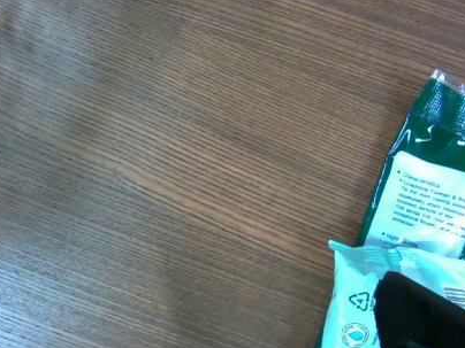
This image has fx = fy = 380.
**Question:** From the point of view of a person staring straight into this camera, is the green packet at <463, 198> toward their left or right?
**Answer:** Left.

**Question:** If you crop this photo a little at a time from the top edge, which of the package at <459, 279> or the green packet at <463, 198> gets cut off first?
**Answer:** The green packet.

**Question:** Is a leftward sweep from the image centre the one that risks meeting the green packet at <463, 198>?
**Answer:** No.

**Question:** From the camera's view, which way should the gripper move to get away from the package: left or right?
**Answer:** Left.

